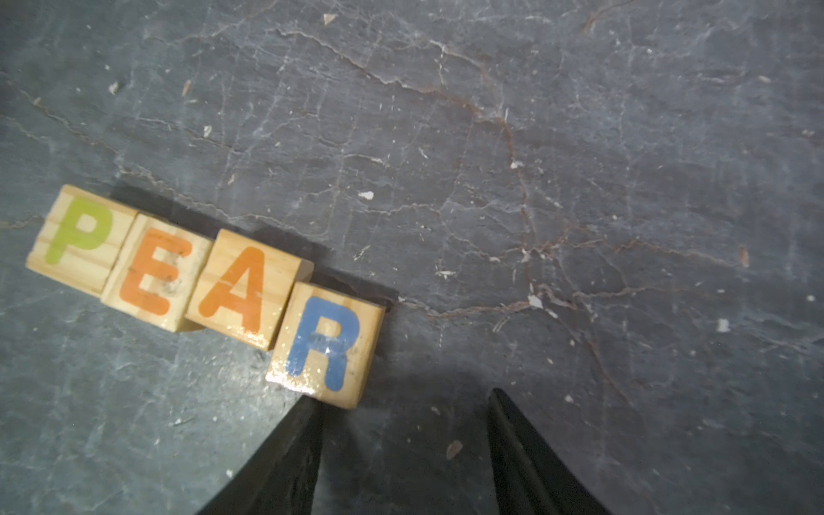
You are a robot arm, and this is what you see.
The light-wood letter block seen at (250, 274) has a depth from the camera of 4 inches.
